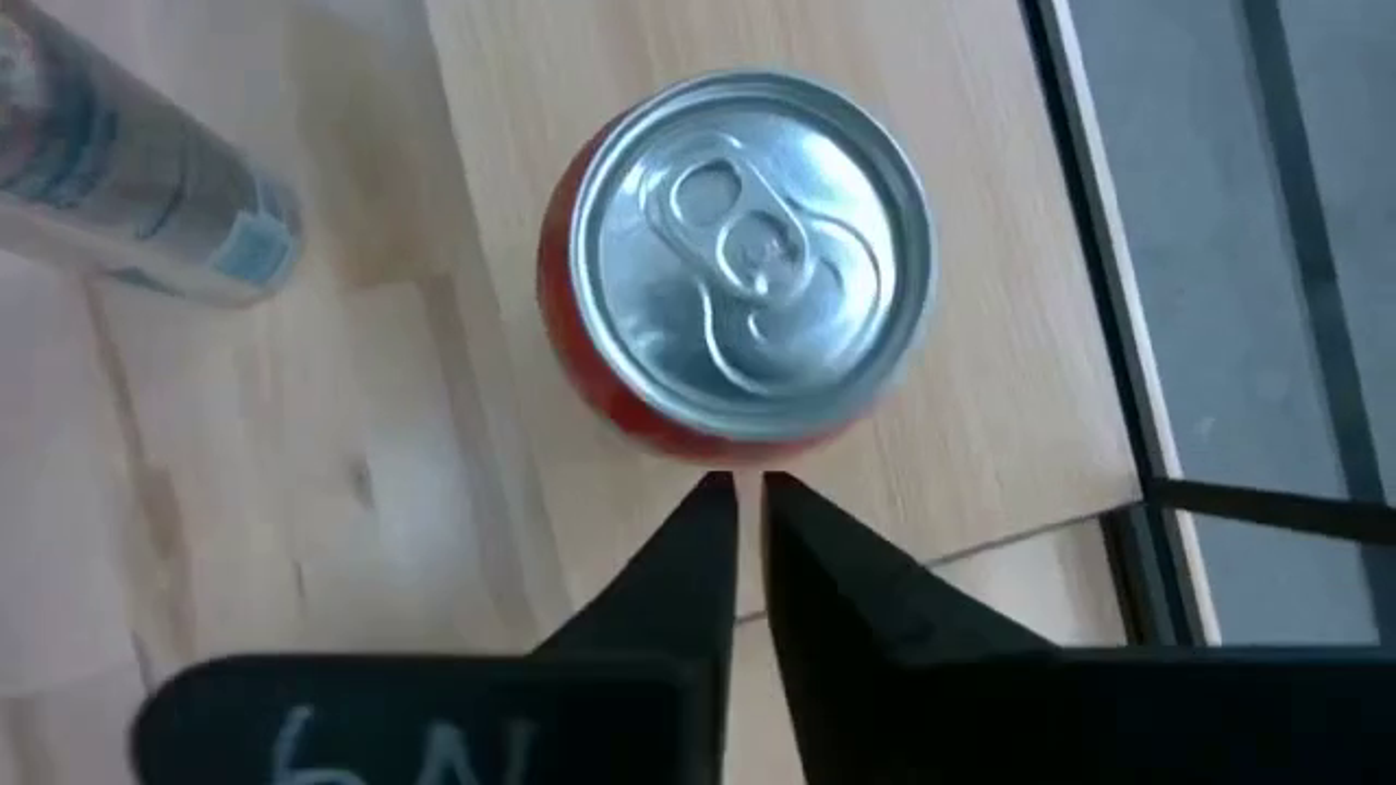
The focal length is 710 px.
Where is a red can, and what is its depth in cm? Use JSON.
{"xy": [742, 243], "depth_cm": 10.4}
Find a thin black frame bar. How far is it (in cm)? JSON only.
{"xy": [1091, 208], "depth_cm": 27.3}
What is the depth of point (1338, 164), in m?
1.286
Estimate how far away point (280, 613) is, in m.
0.248
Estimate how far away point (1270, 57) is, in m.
1.274
